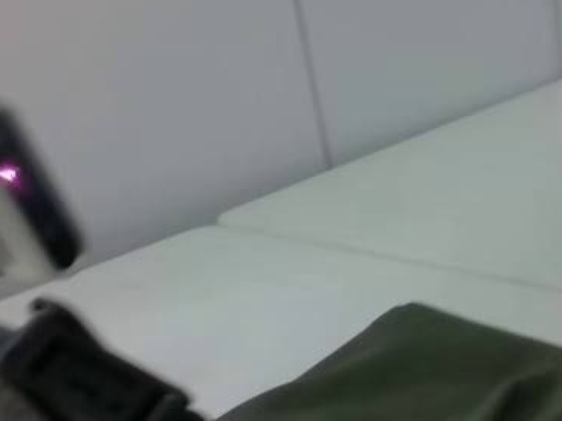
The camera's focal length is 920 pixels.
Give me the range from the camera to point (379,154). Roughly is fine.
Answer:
About 107 centimeters.
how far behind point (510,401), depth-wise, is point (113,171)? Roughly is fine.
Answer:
About 56 centimeters.
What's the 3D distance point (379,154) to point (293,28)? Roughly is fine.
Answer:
About 18 centimeters.
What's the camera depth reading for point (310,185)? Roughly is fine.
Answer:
About 100 centimeters.
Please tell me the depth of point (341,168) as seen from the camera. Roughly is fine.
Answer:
About 105 centimeters.
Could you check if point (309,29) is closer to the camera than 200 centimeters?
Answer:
Yes.
